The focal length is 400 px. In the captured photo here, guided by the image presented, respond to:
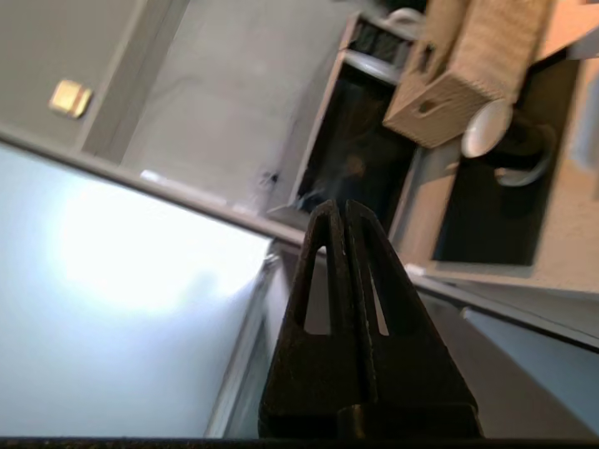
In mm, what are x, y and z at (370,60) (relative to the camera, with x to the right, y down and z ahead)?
(171, -395, 962)

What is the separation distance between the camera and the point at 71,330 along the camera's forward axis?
59.2cm

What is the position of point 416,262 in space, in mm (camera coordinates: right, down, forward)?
(243, 79, 829)

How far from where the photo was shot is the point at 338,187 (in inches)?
36.90

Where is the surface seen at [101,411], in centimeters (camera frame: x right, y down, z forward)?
(-28.7, 27.1, 58.3)

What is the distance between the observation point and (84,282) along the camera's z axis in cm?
59.7

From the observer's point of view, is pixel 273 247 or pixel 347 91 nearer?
pixel 273 247

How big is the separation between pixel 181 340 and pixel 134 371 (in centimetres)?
7.9

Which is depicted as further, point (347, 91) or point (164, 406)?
point (347, 91)

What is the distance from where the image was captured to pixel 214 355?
0.633 m

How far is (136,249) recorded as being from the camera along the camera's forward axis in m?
0.610

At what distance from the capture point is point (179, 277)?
62.5cm

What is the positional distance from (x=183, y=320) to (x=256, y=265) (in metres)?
0.140

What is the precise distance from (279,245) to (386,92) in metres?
0.535

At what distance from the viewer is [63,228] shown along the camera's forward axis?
59.1cm

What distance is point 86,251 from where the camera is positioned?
59.7 cm

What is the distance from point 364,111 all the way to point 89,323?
2.367 ft

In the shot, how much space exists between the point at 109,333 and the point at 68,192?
215 mm

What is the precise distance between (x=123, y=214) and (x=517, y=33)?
2.429ft

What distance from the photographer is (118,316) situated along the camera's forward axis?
1.964 ft
